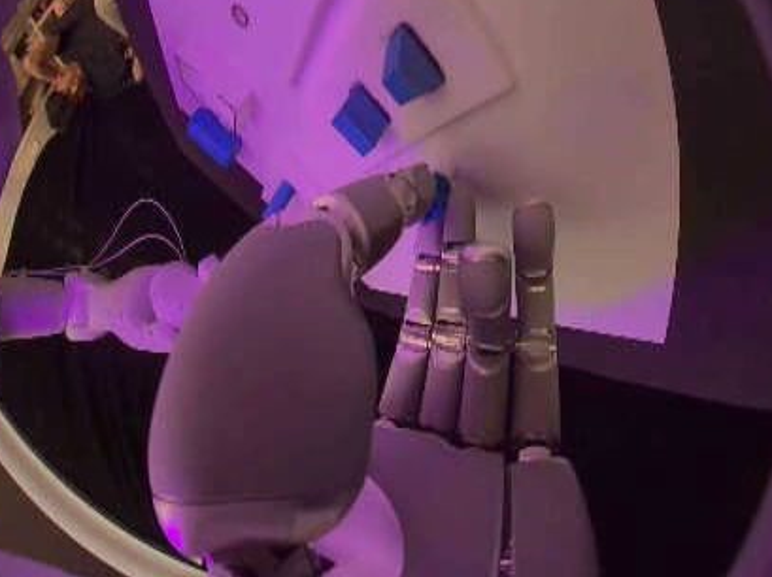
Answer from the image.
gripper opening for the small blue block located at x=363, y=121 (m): 0.019
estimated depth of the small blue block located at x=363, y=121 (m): 0.104
